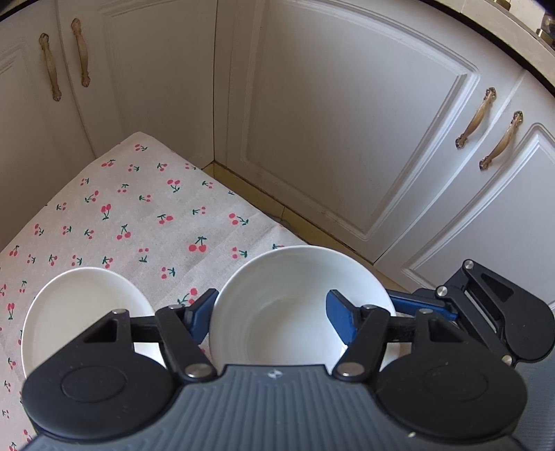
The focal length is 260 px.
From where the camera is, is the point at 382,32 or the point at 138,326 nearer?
the point at 138,326

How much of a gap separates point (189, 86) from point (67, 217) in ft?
1.706

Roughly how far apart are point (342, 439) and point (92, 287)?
0.165 metres

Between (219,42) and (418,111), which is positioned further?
(219,42)

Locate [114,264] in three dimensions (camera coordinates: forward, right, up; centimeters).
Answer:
(19.1, -13.7, -2.6)

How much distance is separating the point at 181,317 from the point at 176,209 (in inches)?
5.73

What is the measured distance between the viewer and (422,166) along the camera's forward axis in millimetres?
461

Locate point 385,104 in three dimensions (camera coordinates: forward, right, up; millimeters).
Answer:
(424, 215, 250)

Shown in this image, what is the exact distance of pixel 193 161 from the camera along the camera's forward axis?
0.805m

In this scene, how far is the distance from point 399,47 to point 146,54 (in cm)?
49.7

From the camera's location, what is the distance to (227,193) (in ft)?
0.807

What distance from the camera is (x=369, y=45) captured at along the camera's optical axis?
0.354 metres

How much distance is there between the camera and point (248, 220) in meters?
0.229

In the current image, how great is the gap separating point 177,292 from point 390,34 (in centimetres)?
49.6

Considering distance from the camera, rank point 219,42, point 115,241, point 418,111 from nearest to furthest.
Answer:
point 115,241, point 418,111, point 219,42

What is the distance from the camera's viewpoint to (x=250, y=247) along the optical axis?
0.711 ft

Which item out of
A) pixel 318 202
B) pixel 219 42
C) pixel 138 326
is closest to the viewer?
pixel 138 326

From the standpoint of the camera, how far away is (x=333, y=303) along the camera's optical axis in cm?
13.6

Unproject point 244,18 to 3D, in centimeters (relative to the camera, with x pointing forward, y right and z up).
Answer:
(43.7, -6.9, 49.2)

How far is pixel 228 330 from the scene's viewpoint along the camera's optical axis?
0.434 ft

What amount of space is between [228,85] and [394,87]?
44.1cm

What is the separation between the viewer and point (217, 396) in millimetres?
47

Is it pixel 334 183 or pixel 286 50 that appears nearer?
pixel 286 50
